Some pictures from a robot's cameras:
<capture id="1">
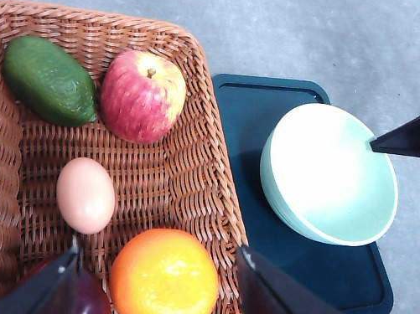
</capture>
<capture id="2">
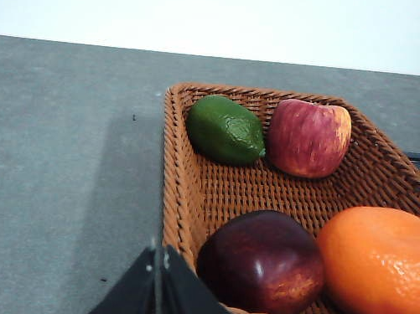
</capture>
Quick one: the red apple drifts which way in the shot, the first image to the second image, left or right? Right
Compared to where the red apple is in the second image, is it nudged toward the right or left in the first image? Left
